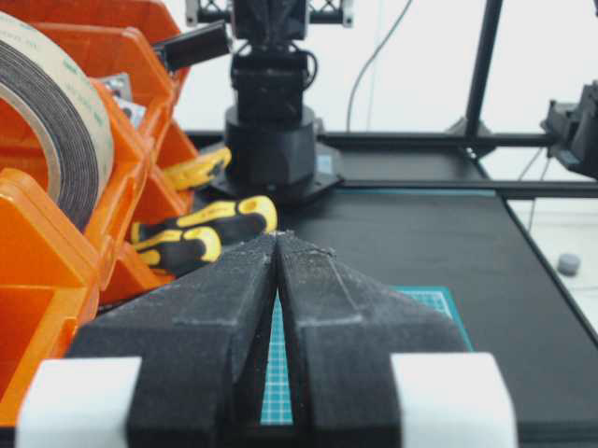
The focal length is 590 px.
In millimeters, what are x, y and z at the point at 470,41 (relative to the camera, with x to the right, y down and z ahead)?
(547, -537, 1778)

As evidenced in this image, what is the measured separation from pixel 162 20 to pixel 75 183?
33.8 centimetres

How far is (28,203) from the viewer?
0.196m

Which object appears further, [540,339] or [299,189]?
[299,189]

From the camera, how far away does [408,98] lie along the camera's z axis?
1856 millimetres

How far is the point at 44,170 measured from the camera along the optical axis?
0.298 m

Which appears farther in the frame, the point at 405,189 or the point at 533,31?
the point at 533,31

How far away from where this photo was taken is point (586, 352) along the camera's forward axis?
543mm

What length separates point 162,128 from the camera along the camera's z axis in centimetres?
36.1

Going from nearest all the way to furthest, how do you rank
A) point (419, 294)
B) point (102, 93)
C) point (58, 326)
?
1. point (58, 326)
2. point (102, 93)
3. point (419, 294)

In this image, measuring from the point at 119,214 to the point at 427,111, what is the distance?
1737mm

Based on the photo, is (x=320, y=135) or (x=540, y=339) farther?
(x=320, y=135)

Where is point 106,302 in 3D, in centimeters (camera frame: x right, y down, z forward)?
(-10.3, 4.7, 33.8)

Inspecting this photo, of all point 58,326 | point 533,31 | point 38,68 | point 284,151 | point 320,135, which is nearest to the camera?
point 58,326

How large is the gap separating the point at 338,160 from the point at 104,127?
0.601 m

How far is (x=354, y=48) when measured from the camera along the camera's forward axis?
1730mm

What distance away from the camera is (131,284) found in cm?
33.4

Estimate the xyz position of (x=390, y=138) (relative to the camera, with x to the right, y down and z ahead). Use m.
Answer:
(0.159, -0.127, 0.925)

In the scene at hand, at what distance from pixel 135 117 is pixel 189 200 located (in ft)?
0.420

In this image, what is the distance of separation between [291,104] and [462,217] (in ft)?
0.835

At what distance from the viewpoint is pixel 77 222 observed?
0.824ft

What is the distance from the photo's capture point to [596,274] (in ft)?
6.290

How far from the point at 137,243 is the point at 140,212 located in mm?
52
